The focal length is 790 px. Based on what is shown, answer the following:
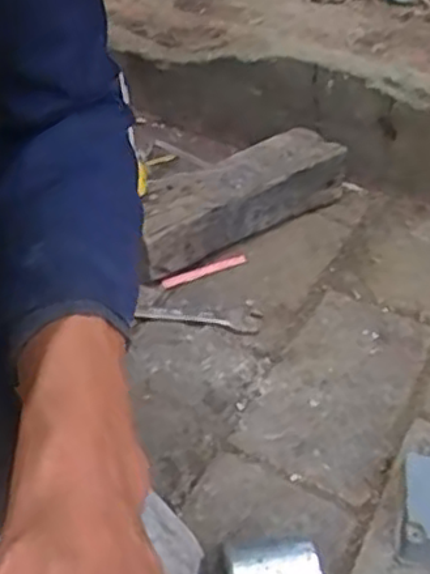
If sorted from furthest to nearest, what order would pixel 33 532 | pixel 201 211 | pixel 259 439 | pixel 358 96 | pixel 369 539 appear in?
pixel 358 96 → pixel 201 211 → pixel 259 439 → pixel 369 539 → pixel 33 532

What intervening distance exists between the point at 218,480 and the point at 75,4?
0.408 metres

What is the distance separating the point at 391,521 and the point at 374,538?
0.021m

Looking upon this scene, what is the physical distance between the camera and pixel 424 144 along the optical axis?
1011 mm

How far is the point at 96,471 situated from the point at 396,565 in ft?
1.168

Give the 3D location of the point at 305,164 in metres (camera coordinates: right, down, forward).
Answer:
(0.105, -0.145, 0.924)

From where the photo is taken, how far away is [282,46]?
995 mm

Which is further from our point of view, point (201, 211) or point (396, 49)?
point (396, 49)

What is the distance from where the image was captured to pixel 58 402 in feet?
1.021

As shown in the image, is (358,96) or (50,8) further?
(358,96)

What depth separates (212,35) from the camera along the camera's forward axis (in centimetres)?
102.4

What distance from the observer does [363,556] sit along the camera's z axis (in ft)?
1.953

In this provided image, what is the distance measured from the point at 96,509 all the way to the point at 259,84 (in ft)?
2.609

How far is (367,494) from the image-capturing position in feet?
2.104

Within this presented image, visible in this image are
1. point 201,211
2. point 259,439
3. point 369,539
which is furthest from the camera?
point 201,211

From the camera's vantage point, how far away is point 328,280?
33.66 inches

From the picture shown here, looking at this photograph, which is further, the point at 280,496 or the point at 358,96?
the point at 358,96

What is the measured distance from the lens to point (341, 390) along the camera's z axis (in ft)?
2.373

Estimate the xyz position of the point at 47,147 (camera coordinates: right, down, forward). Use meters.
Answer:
(-0.079, -0.066, 0.360)

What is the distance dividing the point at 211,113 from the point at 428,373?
1.568 ft

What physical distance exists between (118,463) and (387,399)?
45.1cm

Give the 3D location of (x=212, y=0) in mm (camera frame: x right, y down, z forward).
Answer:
(-3, -401, 1069)

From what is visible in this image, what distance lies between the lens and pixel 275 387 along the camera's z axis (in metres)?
0.724
